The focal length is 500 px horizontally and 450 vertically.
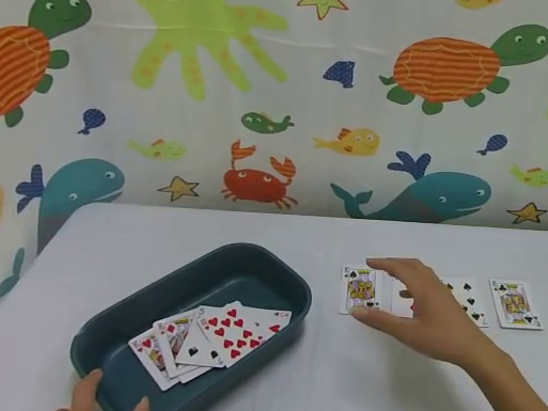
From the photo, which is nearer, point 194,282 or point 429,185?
point 194,282

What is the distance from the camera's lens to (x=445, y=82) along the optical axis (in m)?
0.664

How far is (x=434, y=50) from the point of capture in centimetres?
62.9

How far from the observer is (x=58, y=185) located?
0.836 m

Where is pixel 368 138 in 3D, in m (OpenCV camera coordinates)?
(0.144, -0.114, 0.754)

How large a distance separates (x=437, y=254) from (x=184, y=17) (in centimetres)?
52.8

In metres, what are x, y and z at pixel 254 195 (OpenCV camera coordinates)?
(-0.031, -0.021, 0.915)

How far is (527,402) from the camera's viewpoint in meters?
0.414

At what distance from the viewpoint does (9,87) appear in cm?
68.3

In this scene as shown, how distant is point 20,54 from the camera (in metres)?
0.680

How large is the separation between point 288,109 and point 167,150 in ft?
0.727

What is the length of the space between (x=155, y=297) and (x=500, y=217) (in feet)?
1.878

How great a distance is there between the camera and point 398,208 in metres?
0.852

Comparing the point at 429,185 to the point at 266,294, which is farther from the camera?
the point at 429,185

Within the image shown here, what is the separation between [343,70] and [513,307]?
0.432 meters

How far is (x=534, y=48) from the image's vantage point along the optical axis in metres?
0.597

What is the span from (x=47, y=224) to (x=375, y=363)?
21.52 inches

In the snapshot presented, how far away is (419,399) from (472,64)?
0.474 meters

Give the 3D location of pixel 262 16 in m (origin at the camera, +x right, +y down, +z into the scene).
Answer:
(-0.015, -0.280, 0.659)

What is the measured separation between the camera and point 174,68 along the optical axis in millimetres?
751
